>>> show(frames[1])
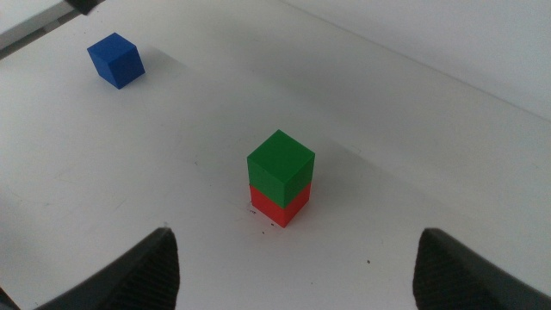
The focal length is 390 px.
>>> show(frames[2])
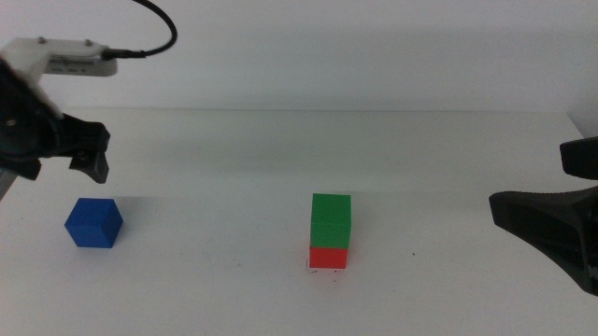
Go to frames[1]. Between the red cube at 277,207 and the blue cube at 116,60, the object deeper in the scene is the blue cube.
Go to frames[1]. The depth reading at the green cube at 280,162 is 38.7 cm.
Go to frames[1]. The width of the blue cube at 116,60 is 7.3 cm.
